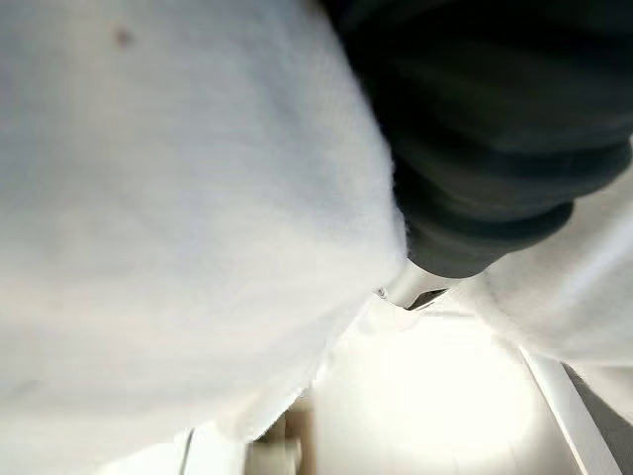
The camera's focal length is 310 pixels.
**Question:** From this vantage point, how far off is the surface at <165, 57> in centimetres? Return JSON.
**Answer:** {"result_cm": 6.2}

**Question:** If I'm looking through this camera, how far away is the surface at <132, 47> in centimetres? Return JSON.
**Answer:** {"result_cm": 6.2}

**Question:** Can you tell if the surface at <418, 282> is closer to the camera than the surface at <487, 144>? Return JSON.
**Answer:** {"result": false}

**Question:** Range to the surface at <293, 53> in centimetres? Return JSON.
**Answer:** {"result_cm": 5.1}

